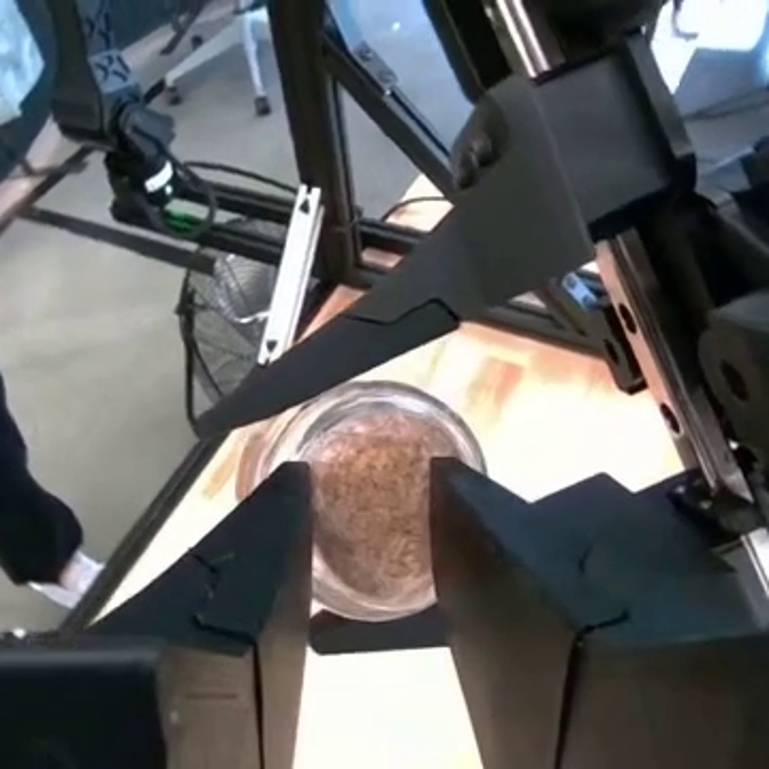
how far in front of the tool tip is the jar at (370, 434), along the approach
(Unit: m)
That'd be 0.007 meters.

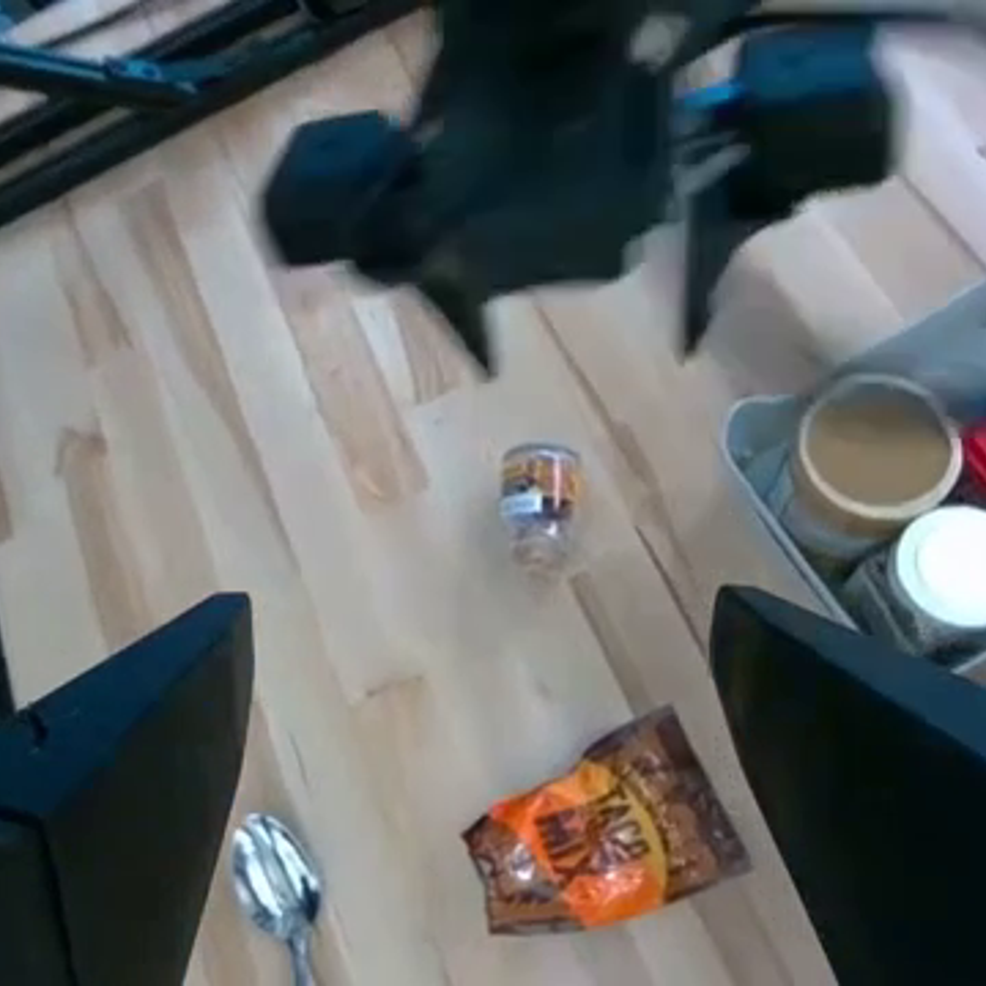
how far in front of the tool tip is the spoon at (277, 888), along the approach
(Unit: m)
That'd be 0.241 meters.

